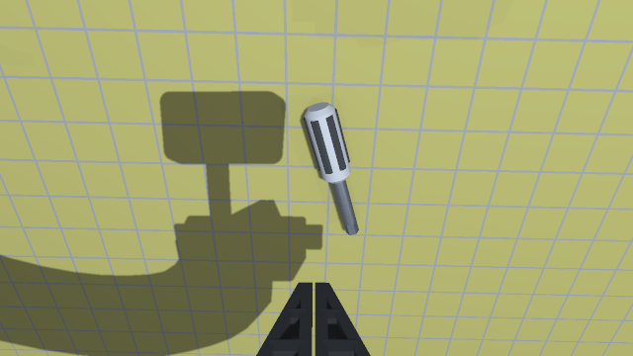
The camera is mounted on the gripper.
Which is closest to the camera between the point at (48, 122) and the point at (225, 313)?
The point at (48, 122)
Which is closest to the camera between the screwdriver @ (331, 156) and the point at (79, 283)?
The screwdriver @ (331, 156)
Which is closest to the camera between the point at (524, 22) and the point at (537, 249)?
The point at (524, 22)
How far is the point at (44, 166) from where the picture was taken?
11.1 inches
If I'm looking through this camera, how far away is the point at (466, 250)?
12.5 inches
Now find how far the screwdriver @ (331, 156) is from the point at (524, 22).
5.4 inches
